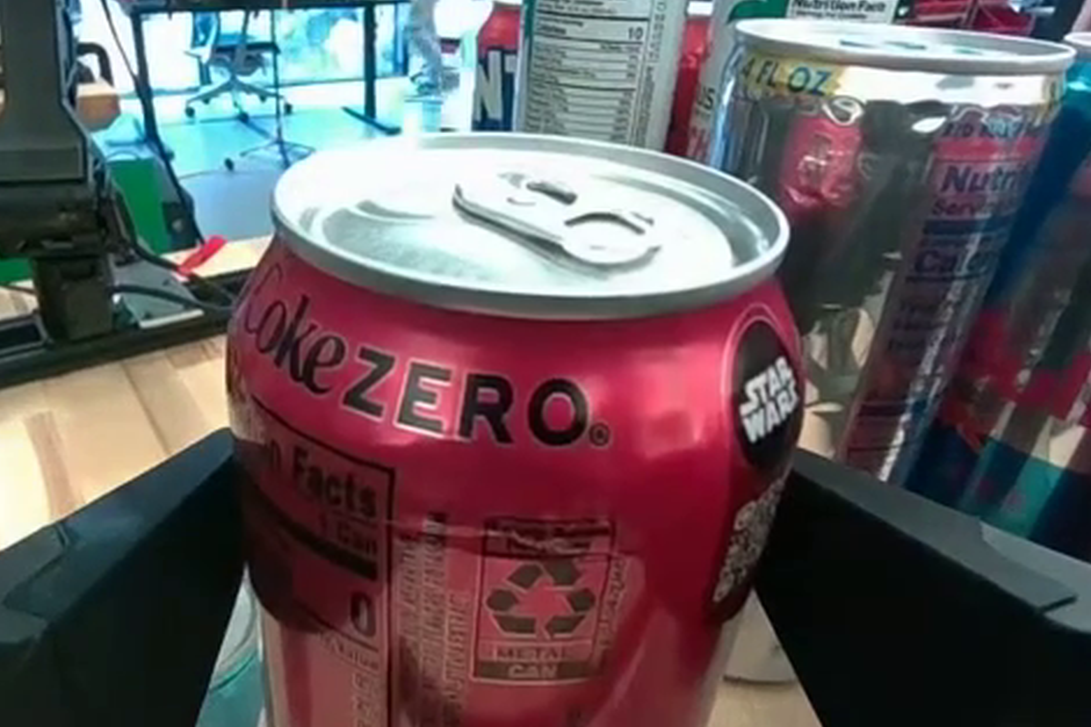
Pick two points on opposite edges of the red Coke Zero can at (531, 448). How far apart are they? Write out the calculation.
Physical size ~ 5.9 cm
Endpoints: (237, 448), (792, 448)
Size in pixels = 792 - 237 = 555 px
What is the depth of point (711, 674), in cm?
8.8
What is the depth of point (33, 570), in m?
0.065
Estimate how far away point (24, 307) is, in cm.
62.6
